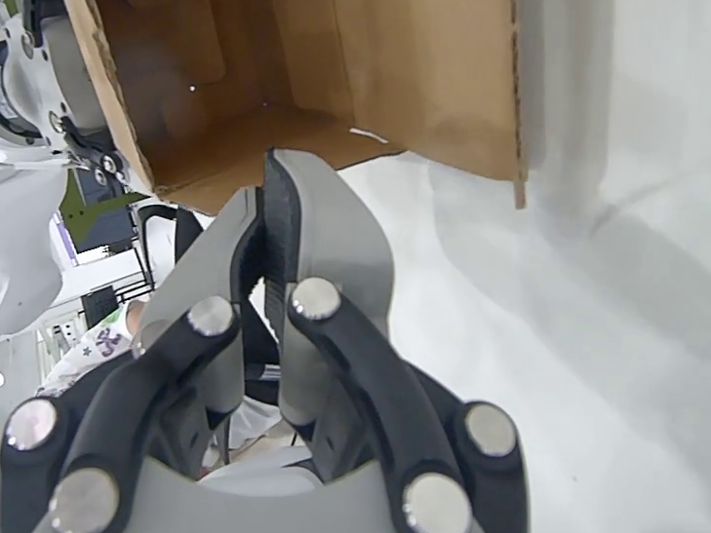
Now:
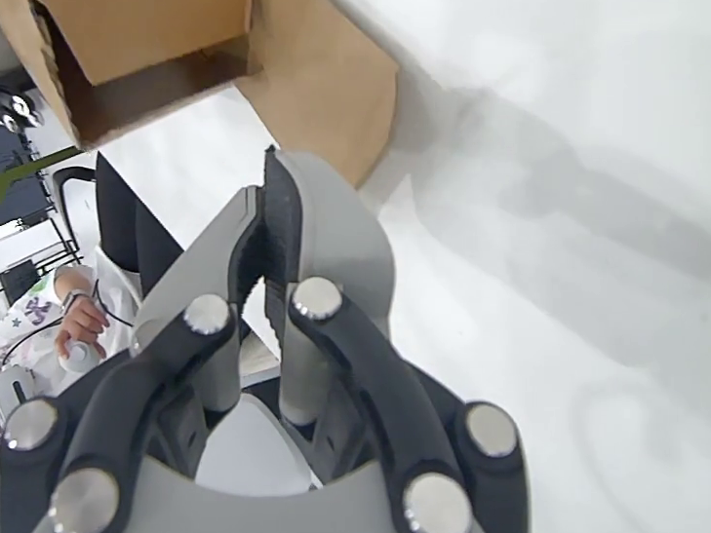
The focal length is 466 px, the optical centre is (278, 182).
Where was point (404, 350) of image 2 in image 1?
hidden
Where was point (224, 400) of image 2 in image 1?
on the gripper
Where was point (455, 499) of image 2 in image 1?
on the gripper
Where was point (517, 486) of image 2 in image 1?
on the gripper
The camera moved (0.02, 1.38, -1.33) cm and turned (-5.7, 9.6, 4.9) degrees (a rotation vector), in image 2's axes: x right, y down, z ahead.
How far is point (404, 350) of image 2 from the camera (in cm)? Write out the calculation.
Match in image 1: hidden, so can't triangulate
Estimated depth ≈ 20.8 cm
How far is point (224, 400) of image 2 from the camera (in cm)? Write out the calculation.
Match in image 1: it moves with the camera, so can't triangulate
Estimated depth ≈ 8.7 cm
